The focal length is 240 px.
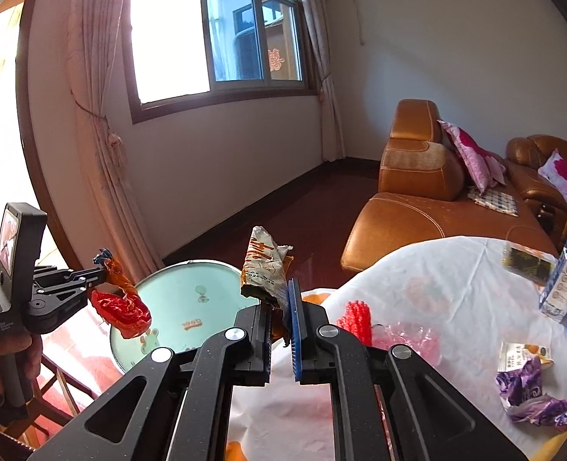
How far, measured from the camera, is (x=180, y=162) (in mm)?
1193

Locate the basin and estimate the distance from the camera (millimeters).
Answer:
(187, 295), 383 millimeters

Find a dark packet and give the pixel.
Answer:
[527, 262]

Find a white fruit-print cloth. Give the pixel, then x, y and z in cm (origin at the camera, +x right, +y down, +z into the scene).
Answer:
(434, 268), at (20.9, 5.3, 27.8)

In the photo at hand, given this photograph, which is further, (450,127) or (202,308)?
(450,127)

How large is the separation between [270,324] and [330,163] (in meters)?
2.618

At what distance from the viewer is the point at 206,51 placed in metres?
1.128

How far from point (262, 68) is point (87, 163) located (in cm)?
146.1

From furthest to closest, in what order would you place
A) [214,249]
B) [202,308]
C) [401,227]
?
[214,249] → [401,227] → [202,308]

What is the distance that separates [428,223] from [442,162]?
39.4 centimetres

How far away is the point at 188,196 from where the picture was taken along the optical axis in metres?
1.290

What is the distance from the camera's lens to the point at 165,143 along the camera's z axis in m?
1.078

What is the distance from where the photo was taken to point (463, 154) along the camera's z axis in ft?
3.310

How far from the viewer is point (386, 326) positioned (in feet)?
0.717

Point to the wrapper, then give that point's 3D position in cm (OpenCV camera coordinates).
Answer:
(122, 307), at (-17.0, 8.2, 20.1)

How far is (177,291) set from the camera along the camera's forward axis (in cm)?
37.0

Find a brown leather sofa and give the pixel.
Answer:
(415, 206)

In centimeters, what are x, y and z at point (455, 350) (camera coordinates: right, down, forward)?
(18.1, 12.5, 17.7)

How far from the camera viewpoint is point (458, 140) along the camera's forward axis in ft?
3.312

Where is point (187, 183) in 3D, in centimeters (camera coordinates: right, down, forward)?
(-54.9, -26.8, 126.3)

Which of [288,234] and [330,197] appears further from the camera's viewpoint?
[330,197]

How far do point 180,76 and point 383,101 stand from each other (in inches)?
78.67
